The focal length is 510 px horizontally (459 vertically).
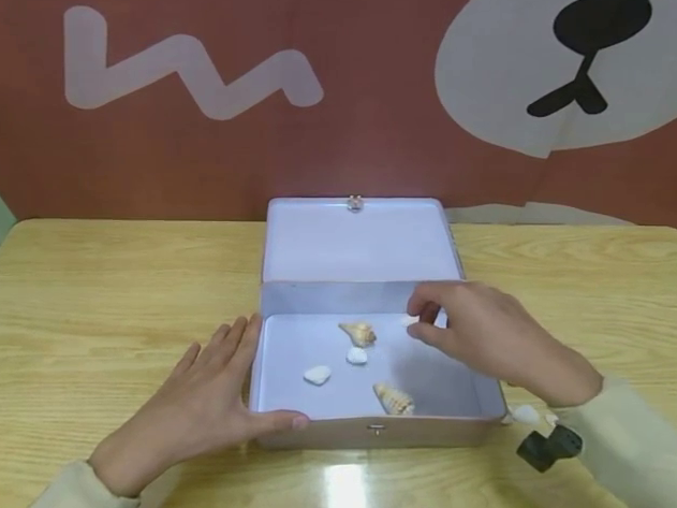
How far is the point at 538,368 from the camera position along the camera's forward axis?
1.316 feet

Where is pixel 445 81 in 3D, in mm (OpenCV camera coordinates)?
(122, -218, 563)

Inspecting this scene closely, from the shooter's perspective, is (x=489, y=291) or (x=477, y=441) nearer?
(x=489, y=291)

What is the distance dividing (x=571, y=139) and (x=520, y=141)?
0.063m

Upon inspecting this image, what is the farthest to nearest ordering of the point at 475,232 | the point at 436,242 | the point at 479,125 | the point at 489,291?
the point at 475,232 → the point at 436,242 → the point at 479,125 → the point at 489,291

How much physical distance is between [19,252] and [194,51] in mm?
426

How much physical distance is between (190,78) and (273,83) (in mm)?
90

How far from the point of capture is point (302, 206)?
720 mm

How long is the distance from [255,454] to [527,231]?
49.5 centimetres

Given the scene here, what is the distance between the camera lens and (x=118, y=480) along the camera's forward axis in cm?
38.3

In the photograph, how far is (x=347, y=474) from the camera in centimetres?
52.5

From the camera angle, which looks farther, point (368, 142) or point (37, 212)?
point (37, 212)

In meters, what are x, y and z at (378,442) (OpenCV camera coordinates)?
(0.039, 0.200, 0.507)

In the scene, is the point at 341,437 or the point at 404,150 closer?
the point at 341,437

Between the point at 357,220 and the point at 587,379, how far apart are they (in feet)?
1.245

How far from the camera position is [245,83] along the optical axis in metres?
0.553

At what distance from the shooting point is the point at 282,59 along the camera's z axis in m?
0.532

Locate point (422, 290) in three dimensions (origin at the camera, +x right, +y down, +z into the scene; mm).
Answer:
(80, 38, 488)

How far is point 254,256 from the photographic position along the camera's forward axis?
722 mm

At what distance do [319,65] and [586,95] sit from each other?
0.318 m

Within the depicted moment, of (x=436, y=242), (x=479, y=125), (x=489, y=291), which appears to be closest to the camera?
(x=489, y=291)

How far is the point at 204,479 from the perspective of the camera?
514 millimetres

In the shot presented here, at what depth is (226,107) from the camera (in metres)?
0.578
